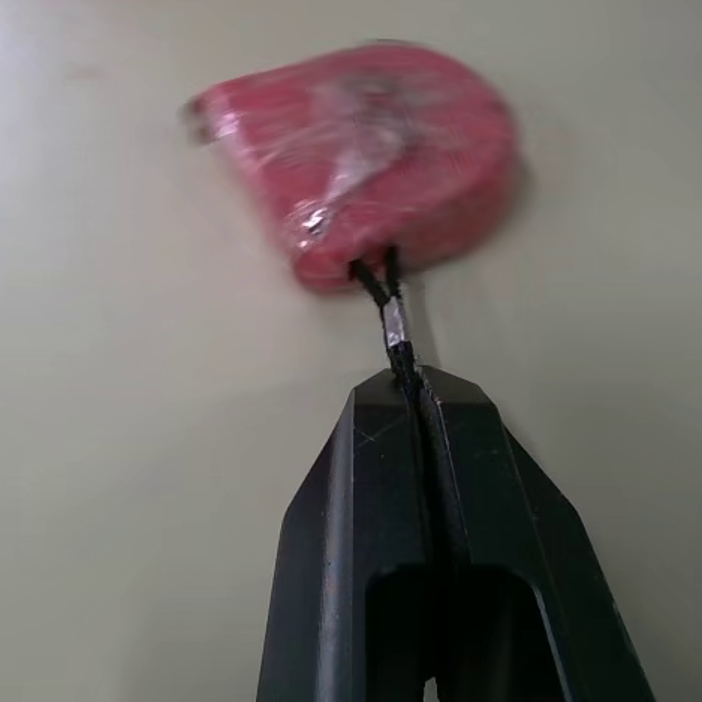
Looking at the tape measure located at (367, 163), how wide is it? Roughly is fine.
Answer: 6 cm
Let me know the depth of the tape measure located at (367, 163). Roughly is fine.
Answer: 11 cm
